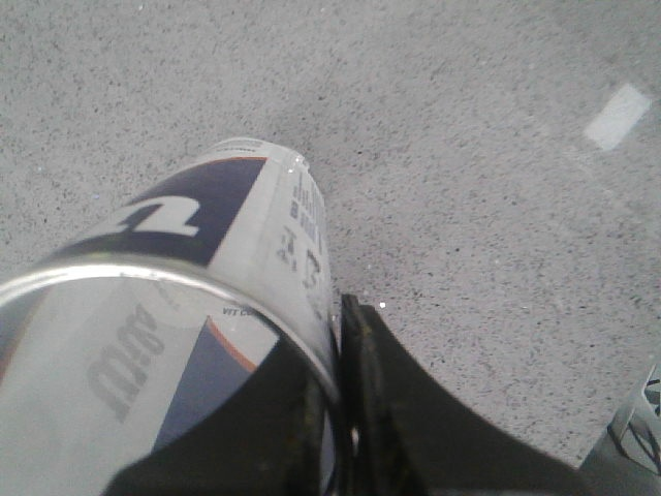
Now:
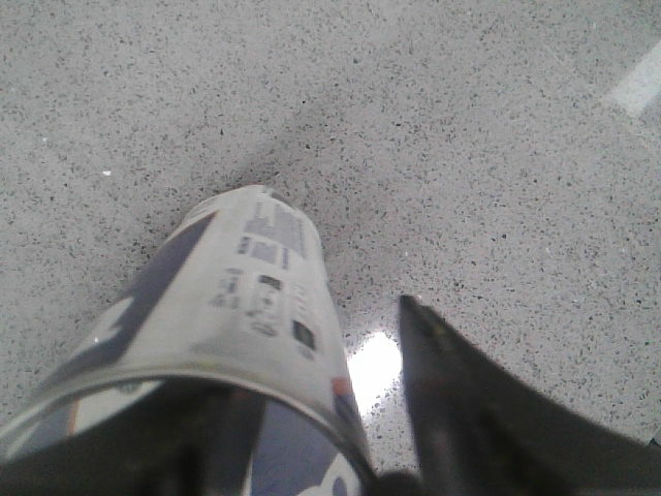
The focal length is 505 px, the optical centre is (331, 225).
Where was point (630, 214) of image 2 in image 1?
[571, 229]
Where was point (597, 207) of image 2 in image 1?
[540, 223]
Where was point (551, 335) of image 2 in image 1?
[503, 339]
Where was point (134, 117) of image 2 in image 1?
[122, 148]
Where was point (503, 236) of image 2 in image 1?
[456, 249]
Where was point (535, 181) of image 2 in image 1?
[484, 201]
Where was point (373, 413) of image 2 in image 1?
hidden
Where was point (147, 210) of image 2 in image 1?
hidden
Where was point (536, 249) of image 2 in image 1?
[487, 261]
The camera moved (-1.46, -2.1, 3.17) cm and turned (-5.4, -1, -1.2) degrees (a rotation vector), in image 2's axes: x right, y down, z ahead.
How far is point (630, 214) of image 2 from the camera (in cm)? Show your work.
Same point in image 1: (571, 229)
Lens distortion: small
Without the rotation = (571, 229) rotated by (5.4, 1, 1.2) degrees = (583, 186)
Shift in x = 583 - 630 = -47 px
Pixels from centre = 583 - 331 = 252 px
Depth = (focal length * move right - pixels from centre * move ahead) / shift = (505 * (-1.46) - 252 * 3.17) / (-47) = (-737.3 - 798.84) / (-47) = -1536.14 / (-47) = 32.7 cm
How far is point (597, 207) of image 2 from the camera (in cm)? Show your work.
Same point in image 1: (540, 223)
Lens distortion: small
Without the rotation = (540, 223) rotated by (5.4, 1, 1.2) degrees = (552, 180)
Shift in x = 552 - 597 = -45 px
Pixels from centre = 552 - 331 = 221 px
Depth = (focal length * move right - pixels from centre * move ahead) / shift = (505 * (-1.46) - 221 * 3.17) / (-45) = (-737.3 - 700.57) / (-45) = -1437.87 / (-45) = 32.0 cm
